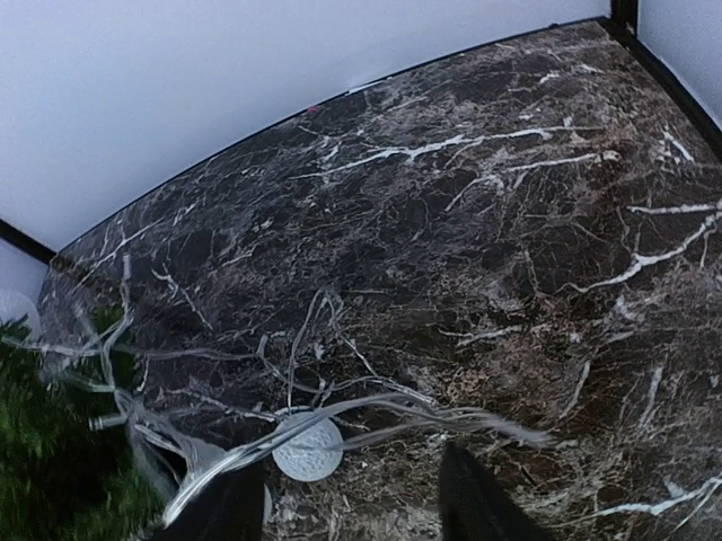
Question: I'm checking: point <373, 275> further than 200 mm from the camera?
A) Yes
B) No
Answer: A

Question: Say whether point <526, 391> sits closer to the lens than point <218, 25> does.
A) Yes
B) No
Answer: A

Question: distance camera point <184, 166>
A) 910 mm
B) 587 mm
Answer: B

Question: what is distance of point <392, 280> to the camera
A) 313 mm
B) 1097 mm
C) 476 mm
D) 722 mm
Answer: A

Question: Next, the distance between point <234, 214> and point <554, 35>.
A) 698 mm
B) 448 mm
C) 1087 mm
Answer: B

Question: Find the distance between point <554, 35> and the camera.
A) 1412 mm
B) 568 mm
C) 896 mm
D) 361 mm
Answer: D

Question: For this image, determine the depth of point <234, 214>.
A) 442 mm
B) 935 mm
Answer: A

